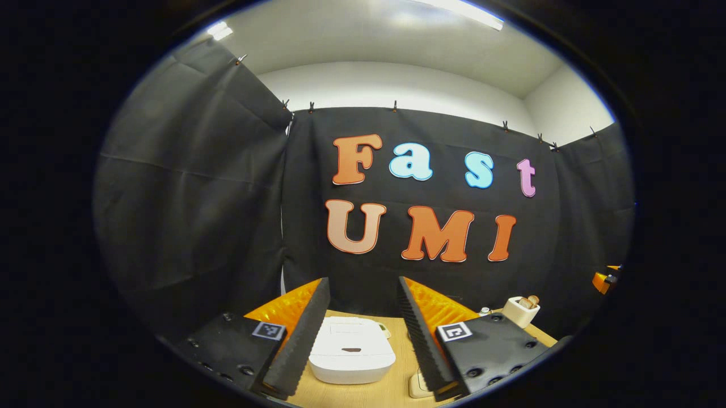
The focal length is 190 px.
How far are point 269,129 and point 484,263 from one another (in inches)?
57.35

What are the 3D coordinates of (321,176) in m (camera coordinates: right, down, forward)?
(-0.231, -0.194, 1.007)

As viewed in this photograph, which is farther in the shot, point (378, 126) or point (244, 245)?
point (378, 126)

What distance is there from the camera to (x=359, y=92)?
1033 mm

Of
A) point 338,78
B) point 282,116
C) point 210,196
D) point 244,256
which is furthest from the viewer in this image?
point 338,78

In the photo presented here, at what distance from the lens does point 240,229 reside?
2.207 ft

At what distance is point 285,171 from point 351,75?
97.6cm

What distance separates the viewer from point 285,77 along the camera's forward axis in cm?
109.0

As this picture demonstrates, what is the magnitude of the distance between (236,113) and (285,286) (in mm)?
1157

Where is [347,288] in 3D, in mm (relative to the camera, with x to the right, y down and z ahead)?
(-81, 530, 933)

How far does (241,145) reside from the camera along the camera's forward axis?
2.114 feet

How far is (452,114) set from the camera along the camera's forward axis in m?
0.91

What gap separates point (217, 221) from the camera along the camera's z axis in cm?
53.7

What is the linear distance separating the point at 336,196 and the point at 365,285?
58.7cm

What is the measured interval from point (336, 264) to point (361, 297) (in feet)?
0.86

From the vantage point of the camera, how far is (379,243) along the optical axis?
914 millimetres

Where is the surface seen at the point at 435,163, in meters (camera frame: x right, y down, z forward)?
(0.394, -0.261, 0.891)

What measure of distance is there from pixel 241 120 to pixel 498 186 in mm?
1365

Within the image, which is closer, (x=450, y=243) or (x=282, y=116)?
(x=450, y=243)

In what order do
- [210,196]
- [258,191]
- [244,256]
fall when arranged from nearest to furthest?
1. [210,196]
2. [244,256]
3. [258,191]

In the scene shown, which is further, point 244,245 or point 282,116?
point 282,116

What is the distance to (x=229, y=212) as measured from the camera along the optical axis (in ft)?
1.99

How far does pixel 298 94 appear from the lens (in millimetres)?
1086
